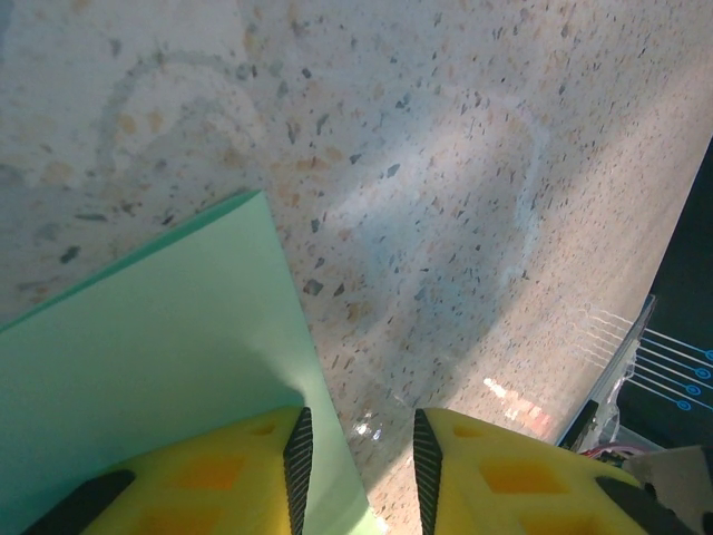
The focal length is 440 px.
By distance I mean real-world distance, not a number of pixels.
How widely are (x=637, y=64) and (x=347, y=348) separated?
6.73 inches

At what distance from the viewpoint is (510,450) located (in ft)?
0.224

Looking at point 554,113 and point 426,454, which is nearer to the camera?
point 426,454

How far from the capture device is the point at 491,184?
4.75 inches

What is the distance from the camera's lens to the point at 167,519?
0.053 m

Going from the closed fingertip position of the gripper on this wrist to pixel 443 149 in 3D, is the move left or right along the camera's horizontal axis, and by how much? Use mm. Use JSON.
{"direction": "right", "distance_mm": 18}

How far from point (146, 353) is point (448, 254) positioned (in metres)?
0.080

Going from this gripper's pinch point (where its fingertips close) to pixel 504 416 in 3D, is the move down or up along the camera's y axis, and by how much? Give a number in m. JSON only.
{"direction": "down", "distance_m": 0.046}

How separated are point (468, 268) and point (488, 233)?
1.2cm

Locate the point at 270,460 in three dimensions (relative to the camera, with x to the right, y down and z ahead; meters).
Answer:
(-0.013, 0.029, 0.065)

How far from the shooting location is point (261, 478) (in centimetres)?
6.1

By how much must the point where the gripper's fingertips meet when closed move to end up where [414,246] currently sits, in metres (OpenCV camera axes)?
(0.013, -0.039, 0.011)

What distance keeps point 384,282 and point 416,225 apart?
0.015 meters

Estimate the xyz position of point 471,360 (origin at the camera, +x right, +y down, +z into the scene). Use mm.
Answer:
(43, 35, 161)

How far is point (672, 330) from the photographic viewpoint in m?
0.614

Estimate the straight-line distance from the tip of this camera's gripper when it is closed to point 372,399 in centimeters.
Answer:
2.5

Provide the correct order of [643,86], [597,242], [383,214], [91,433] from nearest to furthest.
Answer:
[91,433]
[383,214]
[643,86]
[597,242]

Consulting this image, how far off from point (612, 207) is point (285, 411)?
22.0 cm

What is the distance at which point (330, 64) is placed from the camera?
6.7cm

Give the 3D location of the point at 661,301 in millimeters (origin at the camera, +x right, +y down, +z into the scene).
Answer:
(432, 49, 608)

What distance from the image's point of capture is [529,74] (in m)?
0.113

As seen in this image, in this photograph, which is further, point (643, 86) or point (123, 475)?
point (643, 86)

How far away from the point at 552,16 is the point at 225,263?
104mm

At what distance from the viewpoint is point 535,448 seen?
69 millimetres

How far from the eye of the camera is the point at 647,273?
17.65 inches

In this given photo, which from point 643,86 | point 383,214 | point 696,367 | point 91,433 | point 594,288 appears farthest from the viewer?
point 696,367

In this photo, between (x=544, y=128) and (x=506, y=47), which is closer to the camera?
(x=506, y=47)
